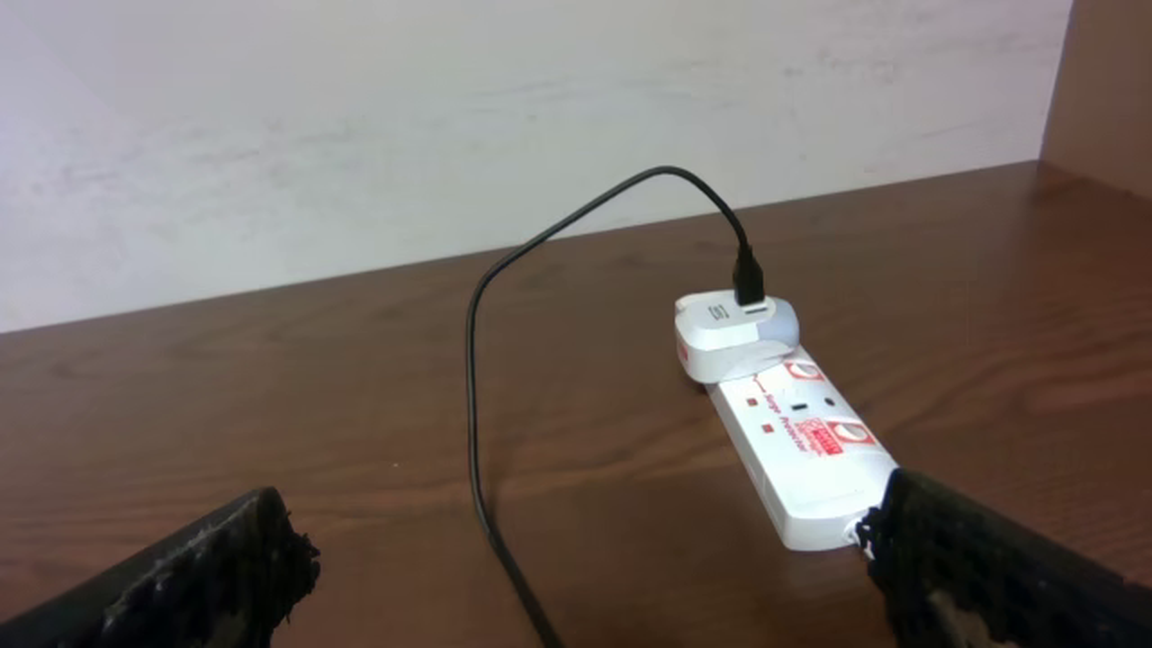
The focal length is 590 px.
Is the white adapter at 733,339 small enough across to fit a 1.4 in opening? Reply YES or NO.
NO
